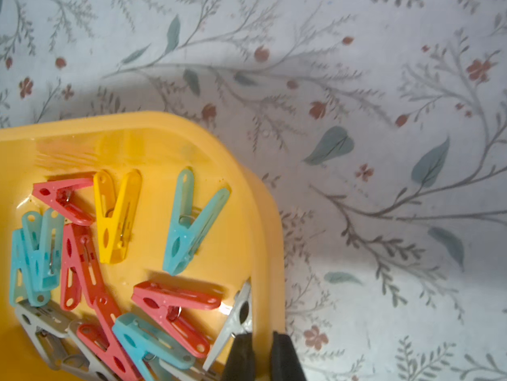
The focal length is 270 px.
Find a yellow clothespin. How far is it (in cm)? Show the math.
Pixel: (116, 214)
Edges: (96, 217), (134, 216)
Size in the image = √((134 − 96)² + (217 − 216)²) = 38 px
True size ≈ 2.4 cm
Depth = focal length × true size ÷ size in the image = 270 × 2.4 ÷ 38 = 17.1 cm
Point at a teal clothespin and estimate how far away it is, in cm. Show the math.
Pixel: (148, 344)
Edges: (136, 366), (174, 340)
Size in the image = √((174 − 136)² + (366 − 340)²) = 46 px
True size ≈ 2.8 cm
Depth = focal length × true size ÷ size in the image = 270 × 2.8 ÷ 46 = 16.4 cm
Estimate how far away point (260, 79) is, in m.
0.193
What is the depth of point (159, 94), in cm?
21.0
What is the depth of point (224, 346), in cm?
15.7
